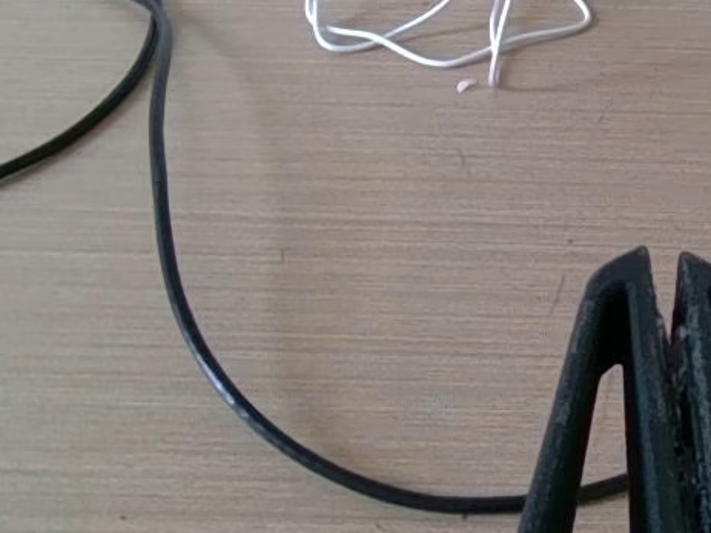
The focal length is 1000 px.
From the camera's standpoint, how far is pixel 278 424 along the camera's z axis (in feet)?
1.158

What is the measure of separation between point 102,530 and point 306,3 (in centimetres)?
29.5

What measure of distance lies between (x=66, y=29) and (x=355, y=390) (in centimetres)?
27.5

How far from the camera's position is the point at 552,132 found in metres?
0.448

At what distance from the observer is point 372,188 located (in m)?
0.433

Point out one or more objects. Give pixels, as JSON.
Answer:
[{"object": "black ethernet cable", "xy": [154, 165]}]

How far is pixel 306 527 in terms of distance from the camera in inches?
12.82

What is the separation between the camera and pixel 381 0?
534mm

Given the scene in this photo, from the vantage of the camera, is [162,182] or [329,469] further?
[162,182]

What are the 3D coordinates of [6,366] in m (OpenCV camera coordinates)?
(-0.119, 0.036, 0.386)

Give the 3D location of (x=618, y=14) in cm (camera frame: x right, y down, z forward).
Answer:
(13.5, -13.0, 50.8)

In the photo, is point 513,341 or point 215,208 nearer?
point 513,341

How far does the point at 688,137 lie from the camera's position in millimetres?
437

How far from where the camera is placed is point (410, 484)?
33.0 centimetres

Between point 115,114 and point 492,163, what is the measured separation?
17.3cm

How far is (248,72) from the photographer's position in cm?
49.8

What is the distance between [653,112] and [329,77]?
0.501 feet
